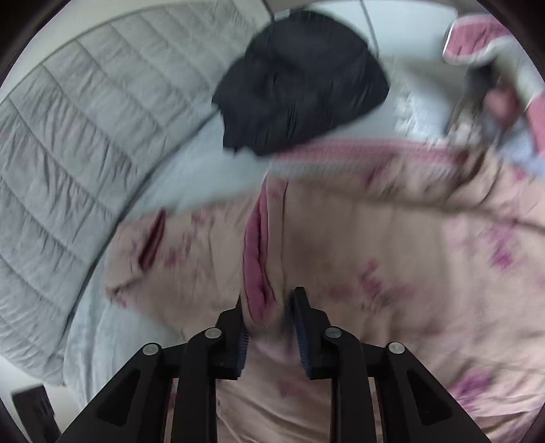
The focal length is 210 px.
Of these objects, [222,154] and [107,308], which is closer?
[107,308]

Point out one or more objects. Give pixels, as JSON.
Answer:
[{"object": "coat", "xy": [392, 245]}]

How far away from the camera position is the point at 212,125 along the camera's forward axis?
60.8 centimetres

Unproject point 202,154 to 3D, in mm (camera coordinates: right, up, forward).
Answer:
(-184, 214, 495)

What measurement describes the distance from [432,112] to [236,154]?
46.6 centimetres

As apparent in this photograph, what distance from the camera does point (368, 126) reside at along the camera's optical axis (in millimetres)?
344

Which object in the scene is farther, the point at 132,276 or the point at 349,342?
the point at 132,276

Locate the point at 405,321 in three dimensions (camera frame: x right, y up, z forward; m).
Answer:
(0.105, -0.067, 0.133)

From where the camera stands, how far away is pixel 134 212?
462mm

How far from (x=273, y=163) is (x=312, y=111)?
0.13m

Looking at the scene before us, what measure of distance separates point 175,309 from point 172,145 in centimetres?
54.0

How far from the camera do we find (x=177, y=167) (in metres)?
0.51

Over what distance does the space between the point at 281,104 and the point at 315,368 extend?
15.38 inches

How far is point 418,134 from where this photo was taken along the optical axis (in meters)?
0.29

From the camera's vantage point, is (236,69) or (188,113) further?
(188,113)

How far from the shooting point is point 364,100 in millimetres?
340

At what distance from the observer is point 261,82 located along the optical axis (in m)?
0.32

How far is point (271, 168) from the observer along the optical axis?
354mm
